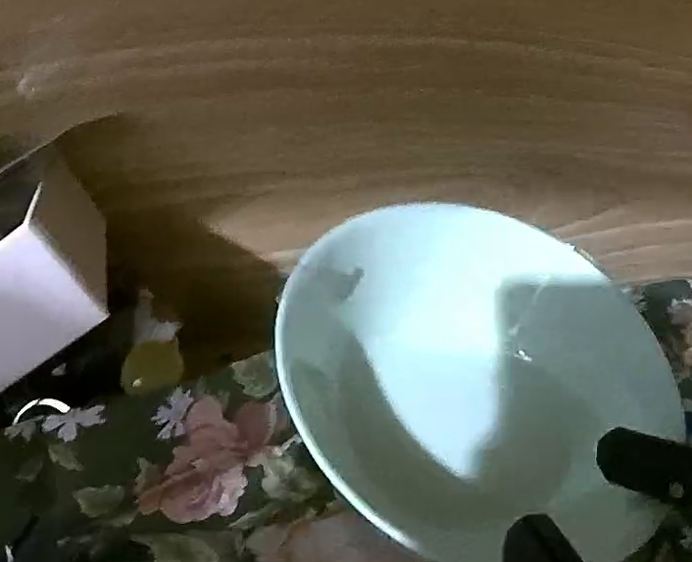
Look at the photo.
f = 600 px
**Question:** What's the camera depth reading for the spot at (395, 353)? Use a full sentence.
**Answer:** Looking through the camera, the spot at (395, 353) is about 0.22 metres away.

**Question:** Find the distance between the spot at (639, 333) and the camera. Use a full sentence.
**Answer:** In this image, the depth of the spot at (639, 333) is roughly 0.21 metres.

**Question:** Which is more close to camera, the spot at (77, 75) or the spot at (297, 86)? Use a full sentence.
**Answer:** Of the spot at (77, 75) and the spot at (297, 86), the camera is closer to the spot at (77, 75).

**Question:** Let me know how far beyond the spot at (246, 535) the spot at (615, 43) sits along the viewing direction. Use a full sentence.
**Answer:** The spot at (615, 43) is more remote from the camera than the spot at (246, 535) by 0.03 metres.

**Question:** In this picture, how far from the camera is the spot at (202, 136)? Use a full sentence.
**Answer:** In camera coordinates, the spot at (202, 136) has a depth of 0.19 metres.

**Question:** The spot at (615, 43) is how far from the spot at (395, 353)? Use a full sentence.
**Answer:** The straight-line distance between the spot at (395, 353) and the spot at (615, 43) is 0.15 metres.

